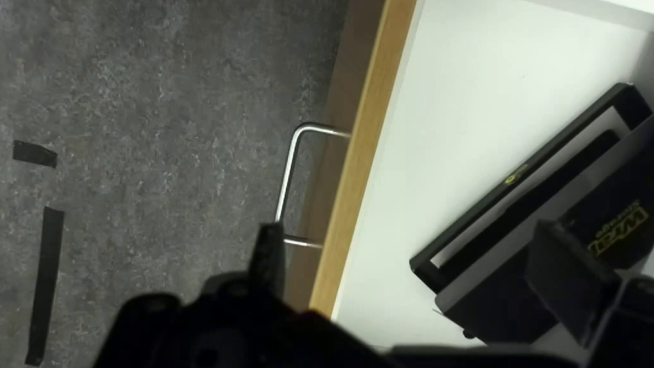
> Find the real distance, not the image one, between point x=126, y=193 and point x=134, y=223. Use cm. Digits only.
8.4
> Kindly provide the distance between point x=20, y=285 and point x=75, y=350. Use cm. Digits only.
24.0
> Quick one: depth of point x=20, y=285? Use cm. Digits only.
123.9
> Can you measure point x=510, y=8 to point x=344, y=345? Use cm. Digits only.
38.4
